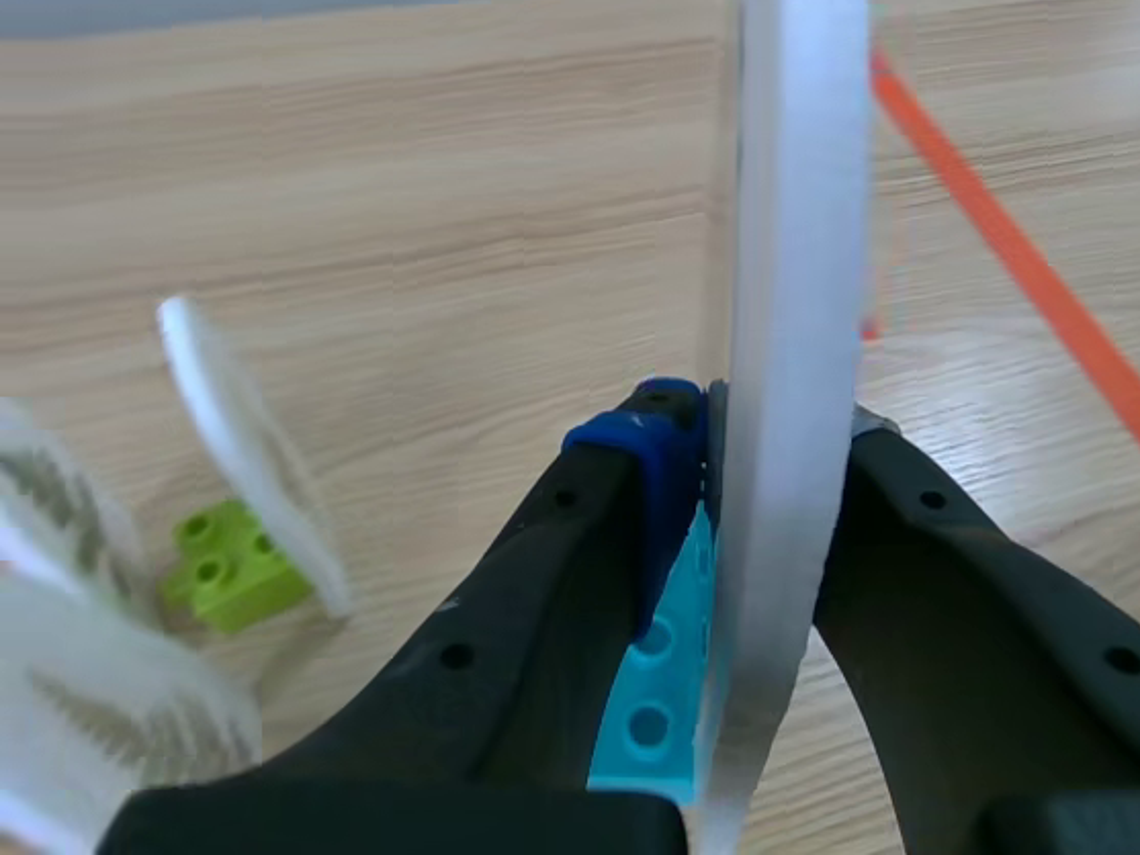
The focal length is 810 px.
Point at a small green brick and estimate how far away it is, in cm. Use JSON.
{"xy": [242, 563], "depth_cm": 21.4}
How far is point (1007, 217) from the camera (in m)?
0.360
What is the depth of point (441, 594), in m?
0.241
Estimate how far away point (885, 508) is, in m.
0.118
